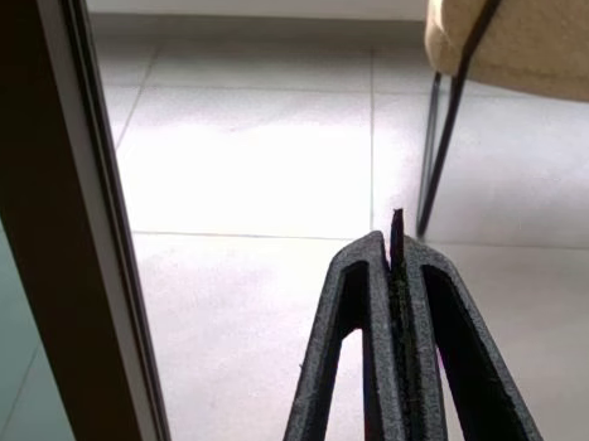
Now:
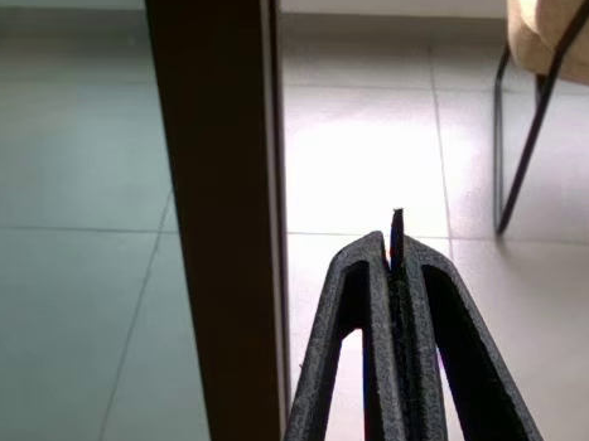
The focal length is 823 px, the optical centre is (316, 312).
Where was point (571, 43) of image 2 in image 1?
[477, 45]
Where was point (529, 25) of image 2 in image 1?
[439, 28]
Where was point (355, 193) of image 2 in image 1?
[280, 195]
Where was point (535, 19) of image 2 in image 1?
[442, 21]
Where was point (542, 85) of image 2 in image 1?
[454, 87]
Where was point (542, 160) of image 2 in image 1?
[471, 163]
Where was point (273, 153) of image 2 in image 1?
[84, 152]
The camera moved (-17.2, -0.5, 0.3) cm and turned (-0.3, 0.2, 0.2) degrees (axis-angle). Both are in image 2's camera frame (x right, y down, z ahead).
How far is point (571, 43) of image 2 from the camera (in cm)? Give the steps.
In image 1: (477, 45)
Lens distortion: small
With the camera's turn undone = (477, 45) rotated by (0.3, -0.2, -0.2) degrees = (473, 40)
Shift in x = 473 - 571 = -98 px
Pixels from centre = 473 - 316 = 157 px
Depth = (focal length · move right - pixels from centre · move ahead) / shift = (823 · (-17.2) - 157 · 0.3) / (-98) = (-14155.6 - 47.1) / (-98) = -14202.7 / (-98) = 144.9 cm
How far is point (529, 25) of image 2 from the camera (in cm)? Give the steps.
In image 1: (439, 28)
Lens distortion: small
With the camera's turn undone = (439, 28) rotated by (0.3, -0.2, -0.2) degrees = (435, 23)
Shift in x = 435 - 529 = -94 px
Pixels from centre = 435 - 316 = 119 px
Depth = (focal length · move right - pixels from centre · move ahead) / shift = (823 · (-17.2) - 119 · 0.3) / (-94) = (-14155.6 - 35.7) / (-94) = -14191.3 / (-94) = 151.0 cm
